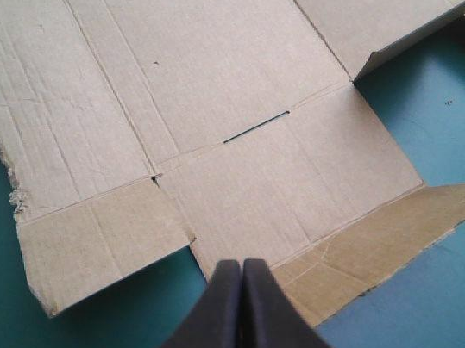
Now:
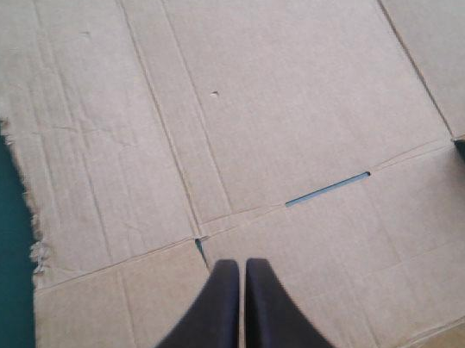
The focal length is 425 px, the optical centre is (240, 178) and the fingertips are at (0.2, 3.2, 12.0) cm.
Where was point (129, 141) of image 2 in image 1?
[86, 106]
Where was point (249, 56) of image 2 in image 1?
[181, 32]
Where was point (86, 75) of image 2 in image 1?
[43, 58]
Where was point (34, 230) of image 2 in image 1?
[11, 180]
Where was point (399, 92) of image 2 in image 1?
[305, 49]
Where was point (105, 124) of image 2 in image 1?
[64, 94]
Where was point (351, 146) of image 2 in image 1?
[272, 93]
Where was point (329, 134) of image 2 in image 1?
[253, 86]
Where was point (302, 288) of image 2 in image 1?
[243, 202]
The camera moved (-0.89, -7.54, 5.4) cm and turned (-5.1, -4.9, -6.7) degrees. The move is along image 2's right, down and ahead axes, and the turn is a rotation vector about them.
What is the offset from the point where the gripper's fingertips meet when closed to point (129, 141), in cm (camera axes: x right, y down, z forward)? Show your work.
Same point in image 1: (86, 106)
Lens distortion: small
Corrected for the turn = (86, 106) rotated by (5.1, 4.9, 6.7) degrees = (135, 53)
Shift in y = 53 - 141 = -88 px
Pixels from centre = 53 - 178 = -125 px
Depth = (focal length * move down - pixels from centre * move ahead) / shift = (425 * (-7.54) - (-125) * 5.4) / (-88) = (-3204.5 - (-675)) / (-88) = -2529.5 / (-88) = 28.7 cm
Right of the camera = (x - centre x) * depth / focal length = (129 - 240) * 28.7 / 425 = -7.5 cm
Down from the camera = (y - centre y) * depth / focal length = (141 - 178) * 28.7 / 425 = -2.5 cm
From the fingertips = (right, down, depth) - fingertips = (-7.5, -2.5, 28.7) - (0.2, 3.2, 12.0) = (-7.7, -5.7, 16.7) cm
Between the fingers? no
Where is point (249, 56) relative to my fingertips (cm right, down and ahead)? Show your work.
Same point in image 1: (181, 32)
Lens distortion: small
Corrected for the turn = (181, 32) rotated by (5.1, 4.9, 6.7) degrees = (236, -15)
Shift in y = -15 - 56 = -71 px
Pixels from centre = -15 - 178 = -193 px
Depth = (focal length * move down - pixels from centre * move ahead) / shift = (425 * (-7.54) - (-193) * 5.4) / (-71) = (-3204.5 - (-1042.2)) / (-71) = -2162.3 / (-71) = 30.5 cm
Right of the camera = (x - centre x) * depth / focal length = (249 - 240) * 30.5 / 425 = 0.6 cm
Down from the camera = (y - centre y) * depth / focal length = (56 - 178) * 30.5 / 425 = -8.8 cm
From the fingertips = (right, down, depth) - fingertips = (0.6, -8.8, 30.5) - (0.2, 3.2, 12.0) = (0.4, -12.0, 18.5) cm
Between the fingers? no
